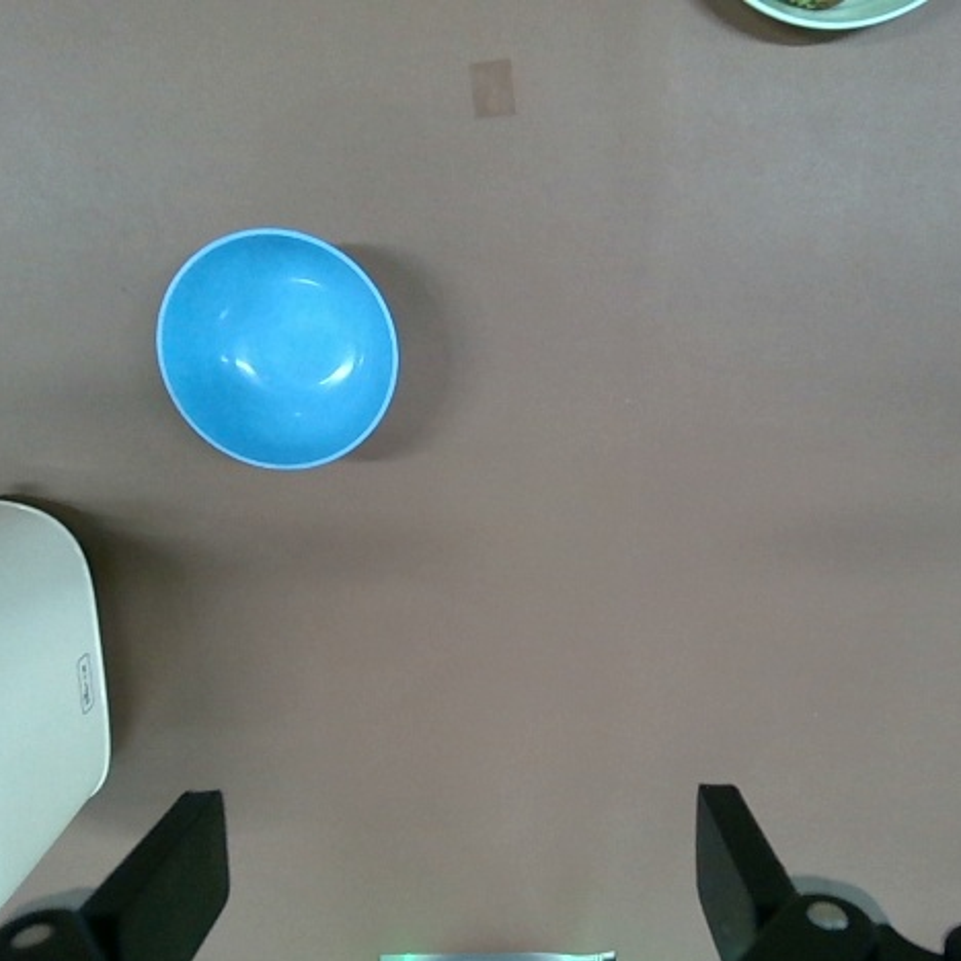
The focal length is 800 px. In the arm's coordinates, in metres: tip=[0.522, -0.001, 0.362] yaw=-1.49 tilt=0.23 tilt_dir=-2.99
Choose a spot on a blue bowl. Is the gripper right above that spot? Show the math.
Blue bowl: pixel (278, 350)
Going straight down, the gripper lands at: (489, 419)
Gap right in the image ~ -0.127 m
Gap up in the image ~ 0.049 m
Image right, in the arm's axes = (cos(yaw), sin(yaw)) = (cos(-1.49), sin(-1.49)) = (0.081, -0.997)
Image up, in the arm's axes = (-sin(yaw), cos(yaw)) = (0.997, 0.081)
Move = gap right * image right + gap up * image up = -0.127 * (0.081, -0.997) + 0.049 * (0.997, 0.081) = (0.039, 0.131) m
New position = tip + move = (0.522, -0.001) + (0.039, 0.131) = (0.561, 0.130) m
Length of the move = sqrt(0.039**2 + 0.131**2) = 0.137 m
Lined up (within 0.02 m)? 0.137 >= 0.02, so no
